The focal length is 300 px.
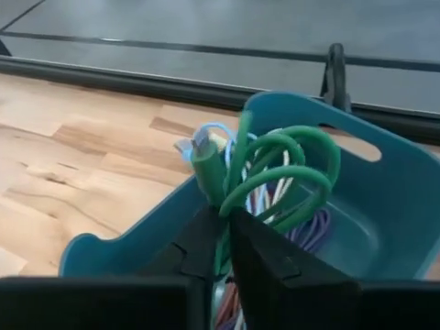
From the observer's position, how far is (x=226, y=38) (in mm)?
2078

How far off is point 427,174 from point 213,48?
2037mm

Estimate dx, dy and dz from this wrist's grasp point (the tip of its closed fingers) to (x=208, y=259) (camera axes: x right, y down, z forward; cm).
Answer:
(-0.4, 0.2, -4.2)

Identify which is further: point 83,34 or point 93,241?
point 83,34

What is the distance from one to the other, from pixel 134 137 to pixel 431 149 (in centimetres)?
27.6

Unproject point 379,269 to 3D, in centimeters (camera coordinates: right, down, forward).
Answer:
(10.1, 6.6, 20.0)

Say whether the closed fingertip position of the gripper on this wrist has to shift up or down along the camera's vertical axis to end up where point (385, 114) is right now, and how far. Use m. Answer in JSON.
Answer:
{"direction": "up", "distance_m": 0.062}

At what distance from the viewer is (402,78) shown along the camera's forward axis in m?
1.582

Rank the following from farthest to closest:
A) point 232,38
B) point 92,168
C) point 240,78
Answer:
point 232,38, point 240,78, point 92,168

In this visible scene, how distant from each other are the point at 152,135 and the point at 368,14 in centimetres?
207.5

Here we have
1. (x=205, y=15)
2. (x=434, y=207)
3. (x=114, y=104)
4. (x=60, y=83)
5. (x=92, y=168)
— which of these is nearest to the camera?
(x=434, y=207)

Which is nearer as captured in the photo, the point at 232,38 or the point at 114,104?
the point at 114,104

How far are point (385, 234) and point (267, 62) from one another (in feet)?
5.779

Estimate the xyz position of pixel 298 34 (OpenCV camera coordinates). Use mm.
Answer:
(486, -820, 1933)

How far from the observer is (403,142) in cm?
17.7

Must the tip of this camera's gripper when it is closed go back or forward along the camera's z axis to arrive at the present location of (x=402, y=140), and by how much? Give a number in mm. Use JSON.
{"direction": "forward", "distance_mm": 67}

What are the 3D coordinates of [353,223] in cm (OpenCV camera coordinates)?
(9.6, 4.3, 22.7)

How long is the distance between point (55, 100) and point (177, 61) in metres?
1.766

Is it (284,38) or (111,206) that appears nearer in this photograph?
(111,206)

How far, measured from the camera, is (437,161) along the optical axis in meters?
0.166

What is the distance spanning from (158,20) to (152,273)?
273.7 centimetres

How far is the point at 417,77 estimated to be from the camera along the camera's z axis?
5.147 ft

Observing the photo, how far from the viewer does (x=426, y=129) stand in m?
0.250

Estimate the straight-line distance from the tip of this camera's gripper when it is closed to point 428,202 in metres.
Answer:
0.129

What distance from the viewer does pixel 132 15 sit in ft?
8.520

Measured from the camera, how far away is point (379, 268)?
202 millimetres

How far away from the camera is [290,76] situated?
170.6 centimetres
